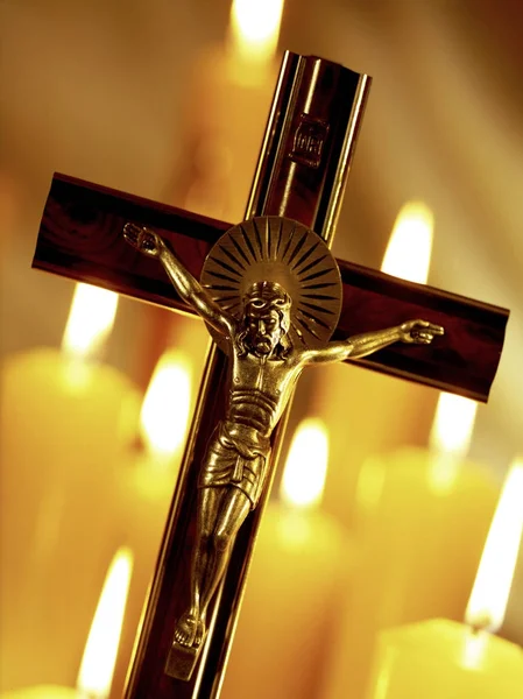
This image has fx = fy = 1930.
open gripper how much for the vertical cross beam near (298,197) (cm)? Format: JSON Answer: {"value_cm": 3.0}
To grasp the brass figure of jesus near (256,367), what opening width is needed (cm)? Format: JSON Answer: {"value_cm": 9.5}
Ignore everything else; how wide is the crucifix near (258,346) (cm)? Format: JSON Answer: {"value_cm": 14.1}
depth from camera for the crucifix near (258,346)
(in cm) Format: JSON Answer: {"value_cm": 56.2}
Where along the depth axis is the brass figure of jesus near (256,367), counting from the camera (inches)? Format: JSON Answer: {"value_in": 22.2}
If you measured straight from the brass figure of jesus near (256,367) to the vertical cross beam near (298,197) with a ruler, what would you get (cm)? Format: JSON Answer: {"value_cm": 5.7}
